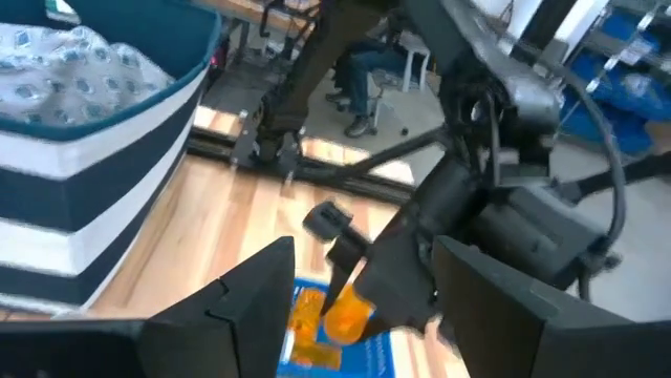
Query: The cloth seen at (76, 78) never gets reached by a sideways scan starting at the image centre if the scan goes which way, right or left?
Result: right
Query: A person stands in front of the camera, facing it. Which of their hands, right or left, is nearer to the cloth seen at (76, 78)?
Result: right
